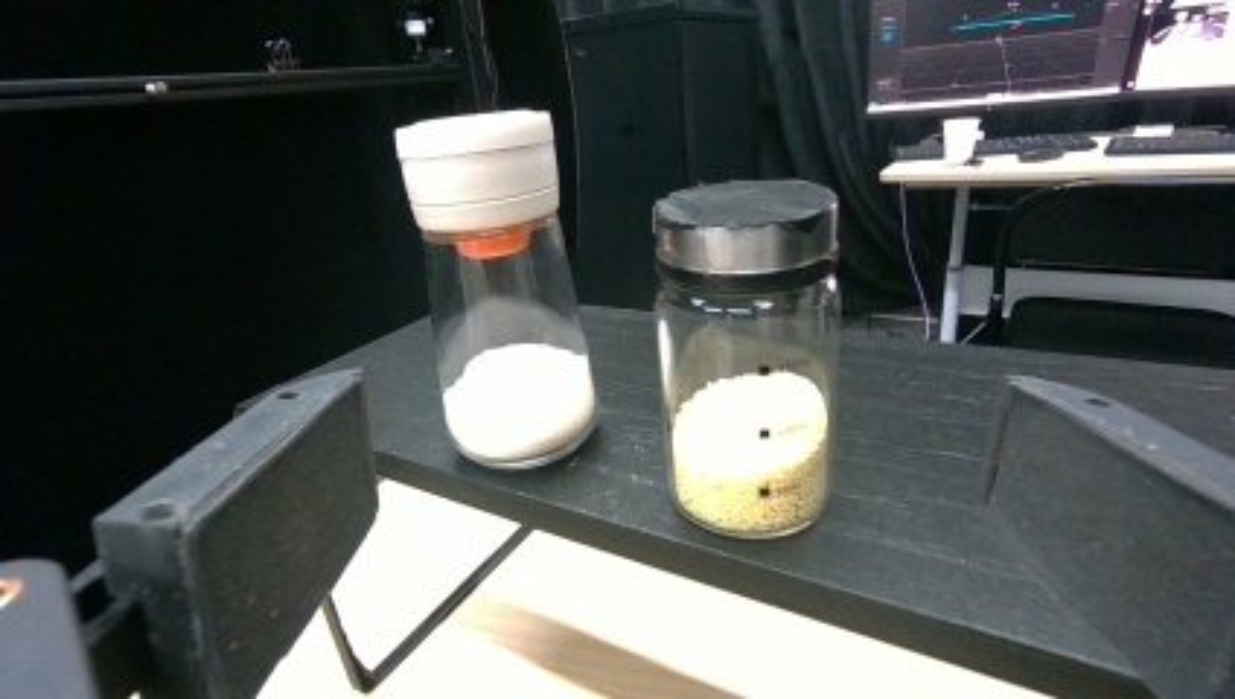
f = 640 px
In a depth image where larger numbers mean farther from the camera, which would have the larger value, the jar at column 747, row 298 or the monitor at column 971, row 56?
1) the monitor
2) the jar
1
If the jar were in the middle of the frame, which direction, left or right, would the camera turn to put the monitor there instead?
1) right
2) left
1
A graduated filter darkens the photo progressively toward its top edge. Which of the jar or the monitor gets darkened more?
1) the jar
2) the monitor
2
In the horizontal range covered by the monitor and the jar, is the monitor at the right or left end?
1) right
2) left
1
